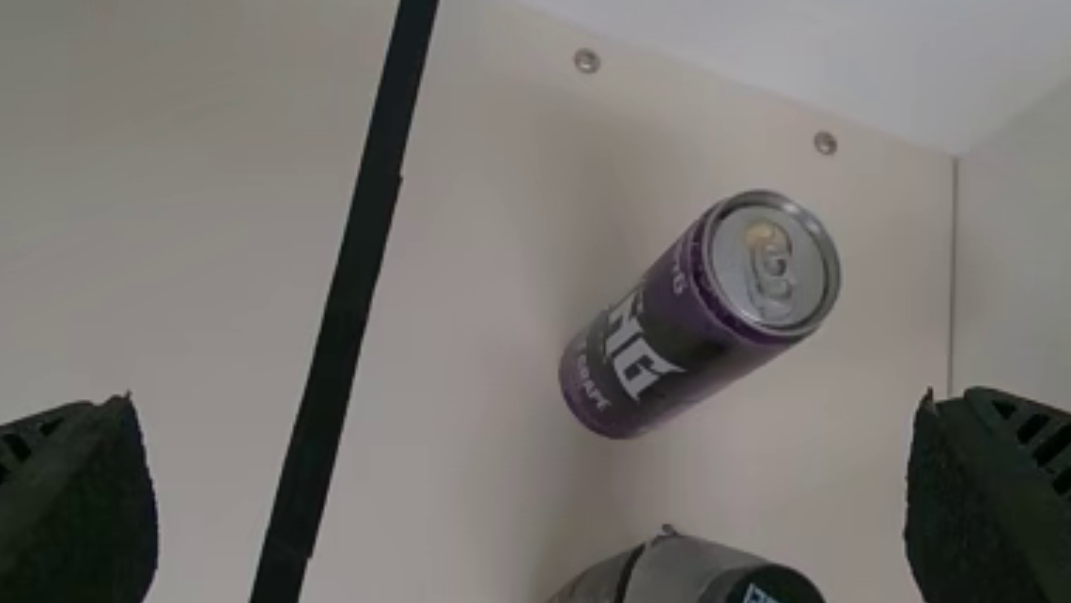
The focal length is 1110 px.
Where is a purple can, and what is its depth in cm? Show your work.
Position in the image: (742, 286)
Endpoints: (652, 265), (745, 374)
Apparent size = sqrt((745 - 652)^2 + (374 - 265)^2) = 143 px
Actual size: about 5.2 cm
Depth = focal length * actual size / apparent size = 1110 * 5.2 / 143 = 40.4 cm
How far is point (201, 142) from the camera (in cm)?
48.3
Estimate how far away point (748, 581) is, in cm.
33.1
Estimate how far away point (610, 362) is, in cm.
45.5
